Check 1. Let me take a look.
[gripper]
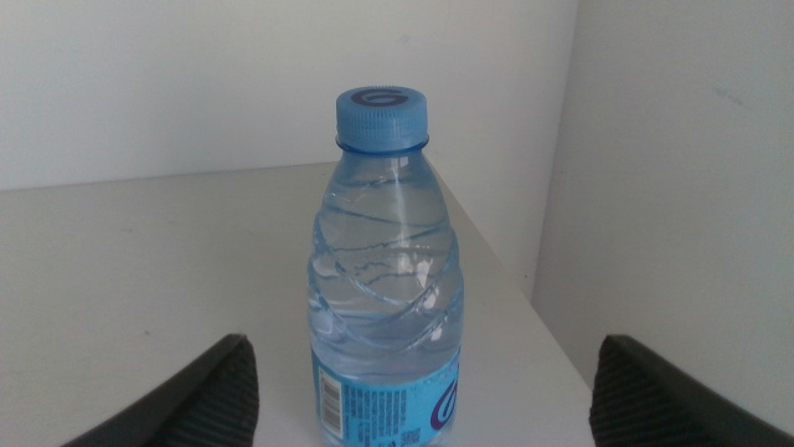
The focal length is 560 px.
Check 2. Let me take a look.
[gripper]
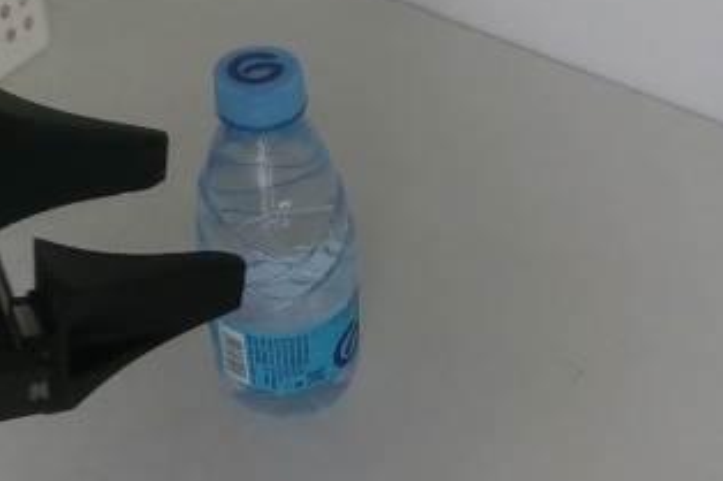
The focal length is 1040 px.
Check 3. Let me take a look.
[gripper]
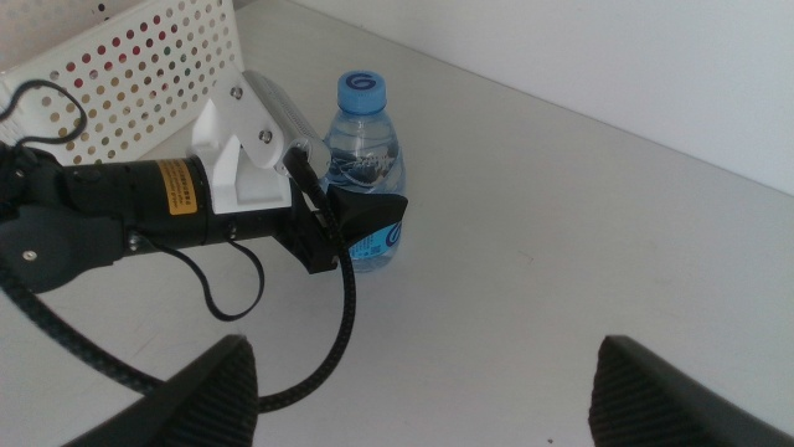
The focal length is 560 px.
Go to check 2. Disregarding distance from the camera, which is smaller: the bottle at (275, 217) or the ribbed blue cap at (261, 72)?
the ribbed blue cap
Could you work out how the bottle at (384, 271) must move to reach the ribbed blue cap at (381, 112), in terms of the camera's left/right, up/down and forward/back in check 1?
0.1 cm to the left, 5.2 cm up, 2.2 cm back
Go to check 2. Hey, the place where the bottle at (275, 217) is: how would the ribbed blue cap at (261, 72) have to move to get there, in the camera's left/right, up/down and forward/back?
0.4 cm to the right, 4.8 cm down, 1.8 cm forward
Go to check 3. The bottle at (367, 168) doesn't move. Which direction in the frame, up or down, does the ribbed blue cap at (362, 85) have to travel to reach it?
down
